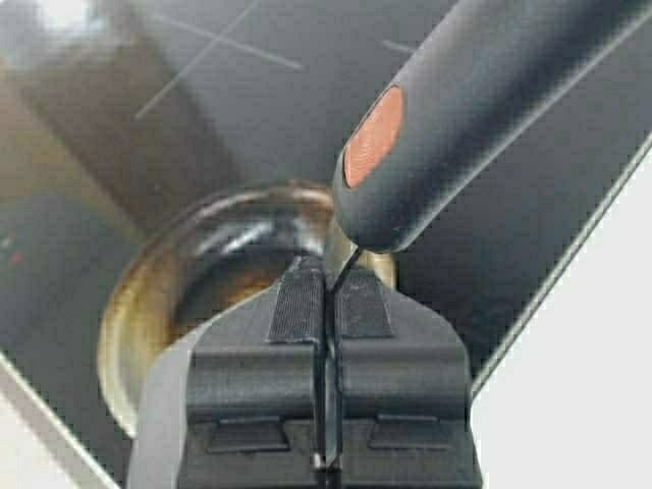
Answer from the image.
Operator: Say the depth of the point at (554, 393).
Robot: 351 millimeters
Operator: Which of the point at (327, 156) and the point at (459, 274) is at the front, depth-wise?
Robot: The point at (459, 274)
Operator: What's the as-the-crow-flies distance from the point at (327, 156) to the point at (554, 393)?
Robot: 238 millimeters
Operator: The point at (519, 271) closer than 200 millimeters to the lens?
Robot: No
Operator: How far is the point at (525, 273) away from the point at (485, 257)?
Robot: 27 millimeters
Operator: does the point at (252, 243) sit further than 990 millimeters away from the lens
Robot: No
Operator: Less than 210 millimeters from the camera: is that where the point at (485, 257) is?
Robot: No
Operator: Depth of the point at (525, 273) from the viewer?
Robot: 391 millimeters
